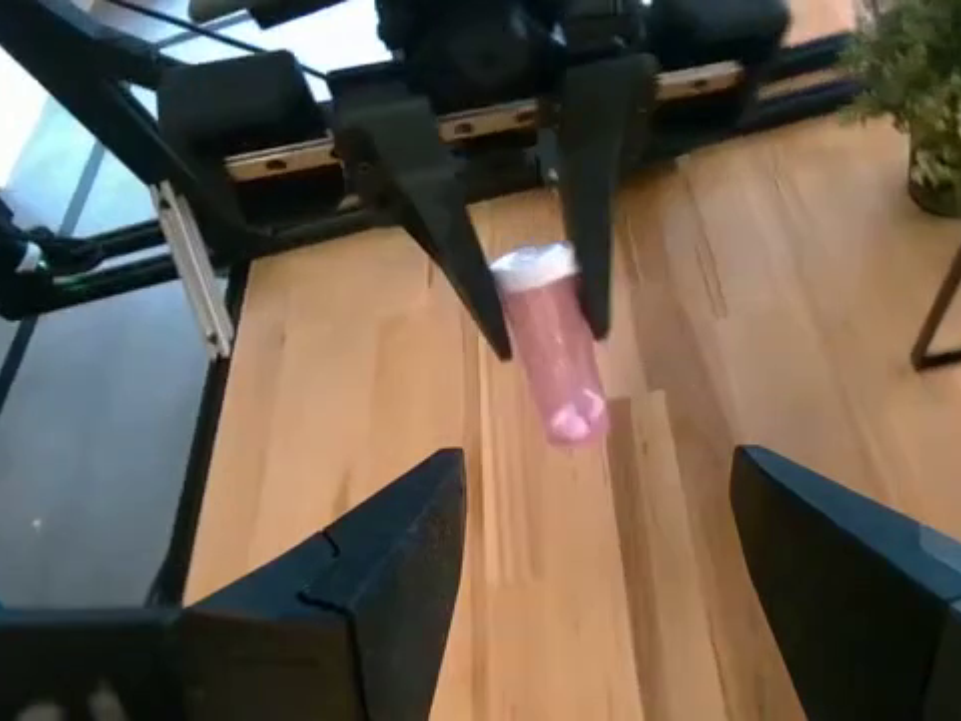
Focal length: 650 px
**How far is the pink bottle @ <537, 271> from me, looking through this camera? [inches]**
That's 7.4 inches.

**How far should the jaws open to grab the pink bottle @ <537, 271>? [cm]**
That'd be about 2.3 centimeters.

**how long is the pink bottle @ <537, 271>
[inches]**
Around 2.6 inches, longest side.

